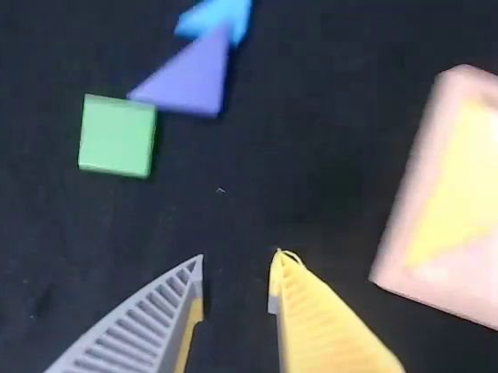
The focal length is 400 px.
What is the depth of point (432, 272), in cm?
20.6
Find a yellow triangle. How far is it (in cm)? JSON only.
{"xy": [472, 198], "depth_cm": 20.4}
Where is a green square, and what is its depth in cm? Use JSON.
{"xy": [118, 127], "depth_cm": 19.5}
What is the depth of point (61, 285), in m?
0.207
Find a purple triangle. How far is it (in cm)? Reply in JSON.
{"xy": [187, 85], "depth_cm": 19.8}
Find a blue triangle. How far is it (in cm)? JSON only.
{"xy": [211, 12], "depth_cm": 19.9}
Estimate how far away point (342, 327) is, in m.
0.096
